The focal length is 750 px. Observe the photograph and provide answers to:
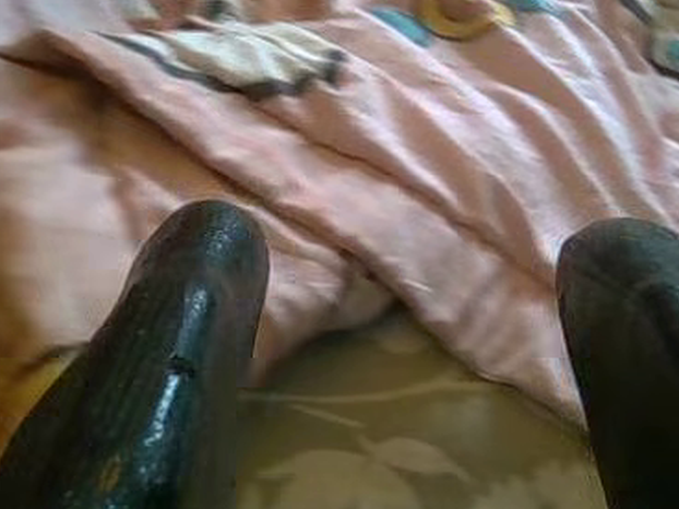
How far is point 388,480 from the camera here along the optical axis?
0.33m

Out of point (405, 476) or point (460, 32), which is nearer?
point (405, 476)

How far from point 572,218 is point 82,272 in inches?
9.63

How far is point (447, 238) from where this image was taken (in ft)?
1.15

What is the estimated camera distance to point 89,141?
321 millimetres

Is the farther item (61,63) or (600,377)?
(61,63)

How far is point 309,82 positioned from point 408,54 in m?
0.10

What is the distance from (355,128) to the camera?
1.182 feet

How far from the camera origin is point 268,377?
33.7 cm

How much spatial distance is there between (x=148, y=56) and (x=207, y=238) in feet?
0.93

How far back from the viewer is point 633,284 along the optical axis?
78 millimetres

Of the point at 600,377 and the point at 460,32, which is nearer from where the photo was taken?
the point at 600,377

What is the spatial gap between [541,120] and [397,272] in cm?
15.1

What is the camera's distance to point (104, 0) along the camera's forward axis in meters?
0.44

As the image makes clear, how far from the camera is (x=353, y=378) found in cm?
34.1

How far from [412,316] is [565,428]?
8.6 cm

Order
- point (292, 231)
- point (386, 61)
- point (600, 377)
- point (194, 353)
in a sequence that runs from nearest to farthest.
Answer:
point (194, 353)
point (600, 377)
point (292, 231)
point (386, 61)

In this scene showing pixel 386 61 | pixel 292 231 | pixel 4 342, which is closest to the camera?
pixel 4 342

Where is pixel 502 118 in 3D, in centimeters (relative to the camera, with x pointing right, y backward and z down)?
(9.4, -42.2, -7.8)

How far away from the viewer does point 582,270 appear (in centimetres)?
9.4

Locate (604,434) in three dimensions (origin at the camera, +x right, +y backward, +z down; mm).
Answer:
(32, -89, 21)

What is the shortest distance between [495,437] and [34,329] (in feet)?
0.66

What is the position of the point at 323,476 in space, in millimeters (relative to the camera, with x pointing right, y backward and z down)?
(-7, -334, 97)
